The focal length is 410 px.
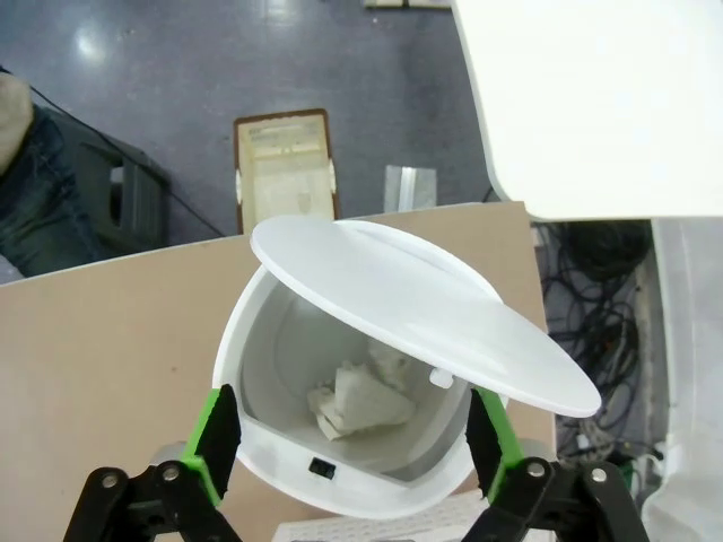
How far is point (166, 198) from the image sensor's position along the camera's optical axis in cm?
115.4

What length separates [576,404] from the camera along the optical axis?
8.3cm

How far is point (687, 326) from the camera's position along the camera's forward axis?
1.045 metres

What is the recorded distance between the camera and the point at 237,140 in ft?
3.282

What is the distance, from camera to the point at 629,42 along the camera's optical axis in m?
0.358

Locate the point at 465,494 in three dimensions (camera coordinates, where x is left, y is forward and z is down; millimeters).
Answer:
(-86, 300, 176)

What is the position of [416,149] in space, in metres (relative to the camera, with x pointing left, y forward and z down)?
(-0.171, 1.240, -0.412)

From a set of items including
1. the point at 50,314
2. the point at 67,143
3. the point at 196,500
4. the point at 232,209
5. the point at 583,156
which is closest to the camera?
the point at 196,500

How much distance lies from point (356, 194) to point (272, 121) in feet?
1.113

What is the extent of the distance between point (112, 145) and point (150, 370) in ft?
2.585

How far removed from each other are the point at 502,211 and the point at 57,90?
65.94 inches

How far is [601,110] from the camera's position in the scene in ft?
1.138

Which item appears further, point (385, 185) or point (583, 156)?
point (385, 185)

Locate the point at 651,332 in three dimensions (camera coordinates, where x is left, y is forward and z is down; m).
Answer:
(-1.048, 1.221, 0.188)

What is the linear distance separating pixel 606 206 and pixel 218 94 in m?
1.240

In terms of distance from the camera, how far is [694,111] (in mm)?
359

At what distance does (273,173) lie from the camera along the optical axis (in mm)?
1112

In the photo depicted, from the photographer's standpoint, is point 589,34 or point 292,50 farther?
point 292,50

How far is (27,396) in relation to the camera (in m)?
0.287

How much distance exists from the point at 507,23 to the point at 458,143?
938 millimetres

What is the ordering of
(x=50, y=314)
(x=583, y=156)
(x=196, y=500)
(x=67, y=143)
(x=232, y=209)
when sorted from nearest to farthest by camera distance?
(x=196, y=500)
(x=50, y=314)
(x=583, y=156)
(x=67, y=143)
(x=232, y=209)

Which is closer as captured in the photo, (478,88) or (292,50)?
(478,88)

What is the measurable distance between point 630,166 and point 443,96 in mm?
1043
